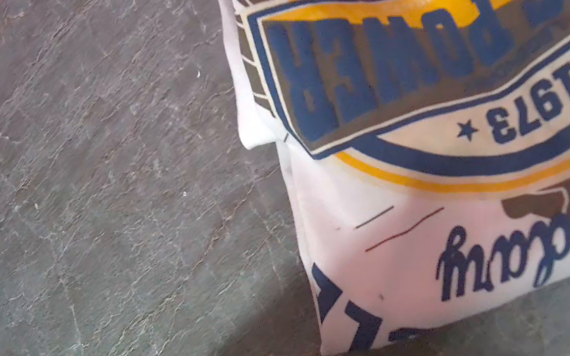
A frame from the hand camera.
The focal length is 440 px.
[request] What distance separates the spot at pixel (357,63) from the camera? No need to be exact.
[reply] ~166 millimeters.
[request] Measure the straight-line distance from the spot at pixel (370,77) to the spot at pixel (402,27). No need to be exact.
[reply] ~25 millimeters.
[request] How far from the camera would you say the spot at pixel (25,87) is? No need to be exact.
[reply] ~319 millimeters.
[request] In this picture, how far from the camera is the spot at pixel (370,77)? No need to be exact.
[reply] ~164 millimeters.
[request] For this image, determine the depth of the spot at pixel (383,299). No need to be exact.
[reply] ~156 millimeters.
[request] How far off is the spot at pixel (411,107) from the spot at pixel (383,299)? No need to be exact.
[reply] ~66 millimeters.
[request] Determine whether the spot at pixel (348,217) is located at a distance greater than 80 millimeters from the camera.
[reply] Yes.
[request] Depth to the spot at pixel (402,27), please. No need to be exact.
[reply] ~170 millimeters.
